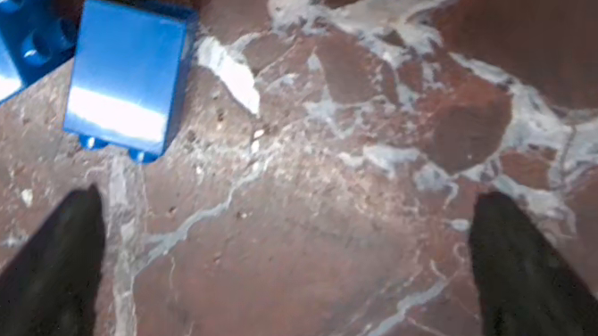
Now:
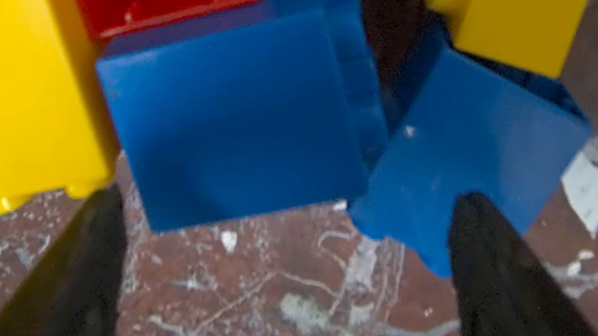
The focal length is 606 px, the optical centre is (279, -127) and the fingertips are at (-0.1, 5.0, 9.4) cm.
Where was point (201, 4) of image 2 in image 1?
out of view
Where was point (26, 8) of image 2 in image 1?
out of view
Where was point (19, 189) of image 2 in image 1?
out of view
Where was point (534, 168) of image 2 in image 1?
[158, 59]
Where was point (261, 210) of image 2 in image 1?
out of view
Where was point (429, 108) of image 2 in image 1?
[86, 38]
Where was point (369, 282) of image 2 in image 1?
[126, 200]
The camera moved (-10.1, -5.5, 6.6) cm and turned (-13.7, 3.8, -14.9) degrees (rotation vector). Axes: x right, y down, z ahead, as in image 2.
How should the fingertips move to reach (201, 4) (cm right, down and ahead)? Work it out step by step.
Match in image 1: out of view, so can't triangulate
Depth by eye: about 10.4 cm
Right of the camera: about -1.3 cm
Down from the camera: about 2.1 cm
Offset = (right, down, depth) - fingertips = (-1.3, 2.1, 10.4) - (-0.1, 5.0, 9.4) = (-1.2, -2.9, 1.0) cm
Between the fingers? no
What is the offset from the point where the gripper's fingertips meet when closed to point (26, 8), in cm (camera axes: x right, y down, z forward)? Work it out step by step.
Match in image 1: out of view, so can't triangulate
Depth by eye: about 9.8 cm
Right of the camera = (x - centre x) * depth / focal length = (26 - 279) * 9.8 / 606 = -4.1 cm
Down from the camera = (y - centre y) * depth / focal length = (8 - (-127)) * 9.8 / 606 = 2.2 cm
Offset = (right, down, depth) - fingertips = (-4.1, 2.2, 9.8) - (-0.1, 5.0, 9.4) = (-4.0, -2.8, 0.4) cm
Between the fingers? no
